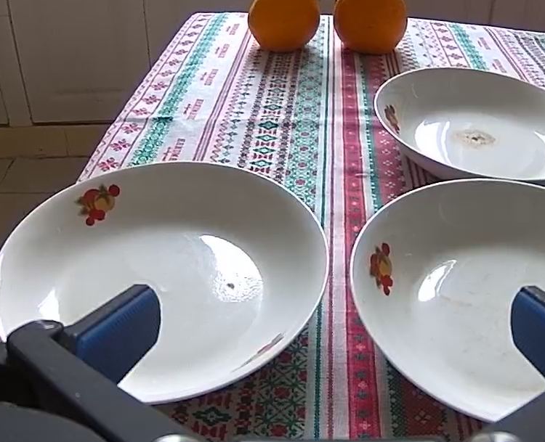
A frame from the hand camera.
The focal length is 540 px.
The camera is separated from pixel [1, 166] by 56.5 in.
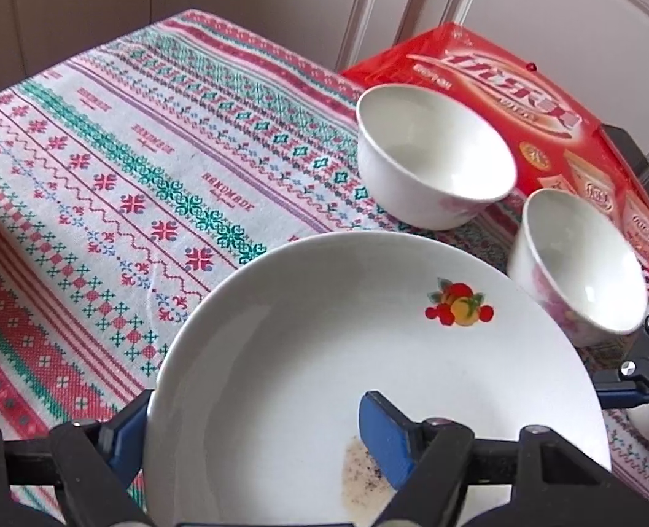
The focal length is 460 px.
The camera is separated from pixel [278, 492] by 5.4 in.
